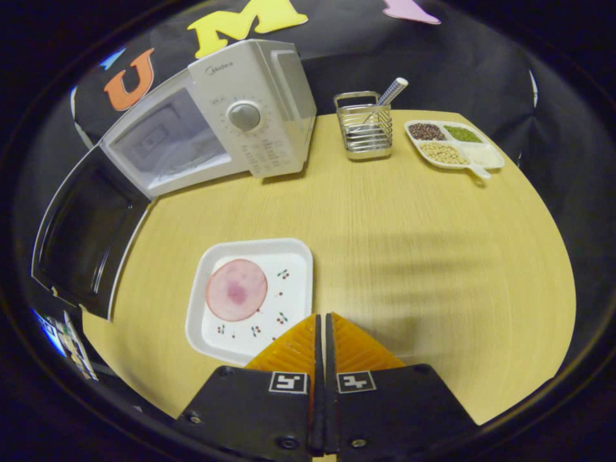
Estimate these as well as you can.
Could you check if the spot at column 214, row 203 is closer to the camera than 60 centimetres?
Yes

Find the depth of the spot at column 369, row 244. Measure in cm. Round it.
21

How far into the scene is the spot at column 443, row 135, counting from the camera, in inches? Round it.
10

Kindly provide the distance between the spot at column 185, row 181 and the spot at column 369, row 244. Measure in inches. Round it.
15

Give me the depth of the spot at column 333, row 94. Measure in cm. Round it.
45

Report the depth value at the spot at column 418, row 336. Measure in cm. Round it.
14

